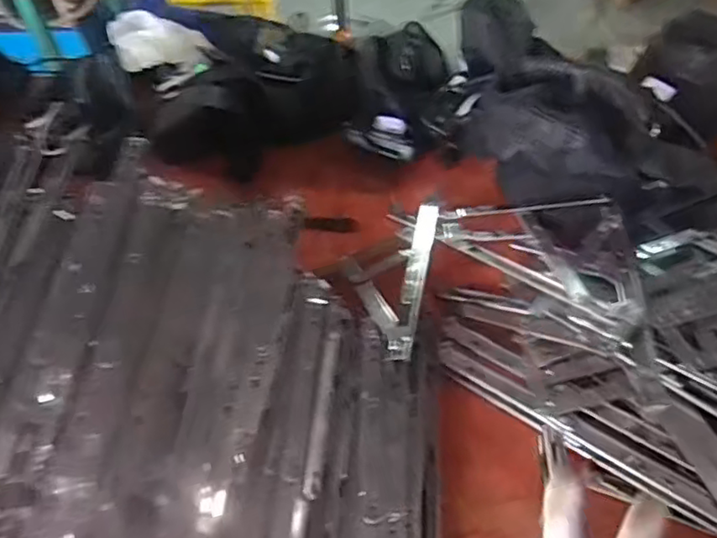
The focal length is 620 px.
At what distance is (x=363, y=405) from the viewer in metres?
0.548

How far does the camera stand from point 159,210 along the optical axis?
56.2 cm

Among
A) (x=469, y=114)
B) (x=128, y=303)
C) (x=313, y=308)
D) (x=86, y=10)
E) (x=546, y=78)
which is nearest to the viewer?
(x=128, y=303)

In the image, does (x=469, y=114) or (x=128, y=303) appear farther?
(x=469, y=114)

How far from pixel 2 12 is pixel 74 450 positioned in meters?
1.817

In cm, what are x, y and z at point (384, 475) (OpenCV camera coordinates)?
(2.1, 16.7, 50.5)

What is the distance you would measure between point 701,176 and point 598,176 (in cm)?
12.8

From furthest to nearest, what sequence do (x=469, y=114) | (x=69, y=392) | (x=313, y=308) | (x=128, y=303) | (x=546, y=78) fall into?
(x=469, y=114) > (x=546, y=78) > (x=313, y=308) > (x=128, y=303) > (x=69, y=392)

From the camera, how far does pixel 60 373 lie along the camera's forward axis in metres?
0.467

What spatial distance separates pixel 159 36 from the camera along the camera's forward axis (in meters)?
1.604

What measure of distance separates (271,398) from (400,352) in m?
0.116

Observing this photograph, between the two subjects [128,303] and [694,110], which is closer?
[128,303]

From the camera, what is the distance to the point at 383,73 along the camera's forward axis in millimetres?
868

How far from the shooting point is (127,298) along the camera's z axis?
20.31 inches

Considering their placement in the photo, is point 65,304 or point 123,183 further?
point 123,183

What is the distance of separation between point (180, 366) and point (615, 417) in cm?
37.6

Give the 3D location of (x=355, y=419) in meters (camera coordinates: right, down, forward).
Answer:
(-0.003, 0.130, 0.543)

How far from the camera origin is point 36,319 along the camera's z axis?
496 millimetres

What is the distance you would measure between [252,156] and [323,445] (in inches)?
16.46

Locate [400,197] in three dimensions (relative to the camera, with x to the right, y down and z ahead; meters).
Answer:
(0.054, -0.092, 0.800)

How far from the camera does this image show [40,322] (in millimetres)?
494

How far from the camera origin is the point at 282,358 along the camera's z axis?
55.0cm

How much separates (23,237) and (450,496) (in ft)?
1.403
